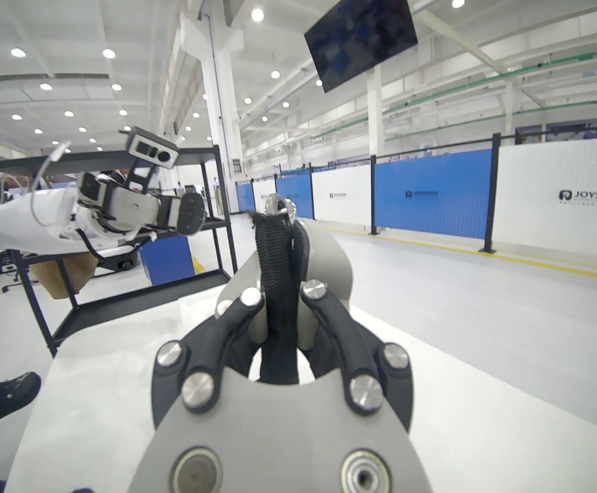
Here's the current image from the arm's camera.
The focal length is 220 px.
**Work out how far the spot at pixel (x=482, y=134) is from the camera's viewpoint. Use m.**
Approx. 3.53 meters

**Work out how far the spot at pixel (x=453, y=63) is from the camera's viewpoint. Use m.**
Approx. 3.58 meters

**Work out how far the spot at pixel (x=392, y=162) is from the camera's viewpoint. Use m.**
Approx. 2.86 meters

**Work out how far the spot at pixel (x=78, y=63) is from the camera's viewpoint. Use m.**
Approx. 3.79 meters

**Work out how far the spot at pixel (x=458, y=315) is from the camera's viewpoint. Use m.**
Approx. 1.37 meters

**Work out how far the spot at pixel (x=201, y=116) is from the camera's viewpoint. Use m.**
Approx. 5.13 meters

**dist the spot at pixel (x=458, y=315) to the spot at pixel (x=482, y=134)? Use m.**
Approx. 3.85 meters

